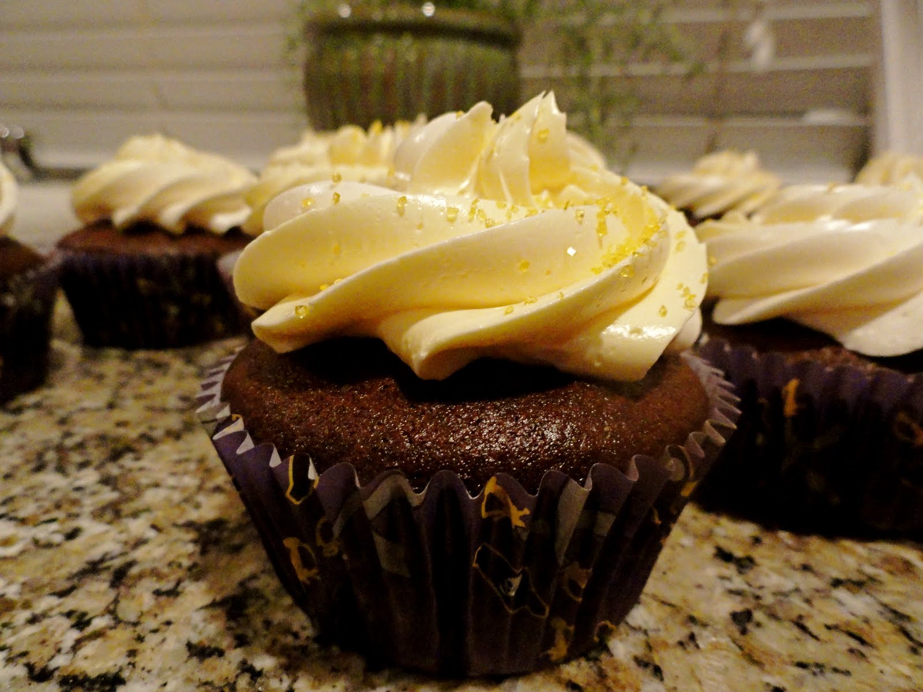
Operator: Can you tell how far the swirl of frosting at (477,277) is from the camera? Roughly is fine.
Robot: 11 cm
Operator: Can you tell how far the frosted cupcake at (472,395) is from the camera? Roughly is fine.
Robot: 11 cm
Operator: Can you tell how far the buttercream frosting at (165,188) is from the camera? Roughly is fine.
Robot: 23 cm
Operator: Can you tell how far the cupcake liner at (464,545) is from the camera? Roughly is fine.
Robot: 11 cm
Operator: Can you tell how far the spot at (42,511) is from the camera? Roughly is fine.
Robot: 15 cm
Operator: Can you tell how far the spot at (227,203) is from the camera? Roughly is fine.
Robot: 24 cm
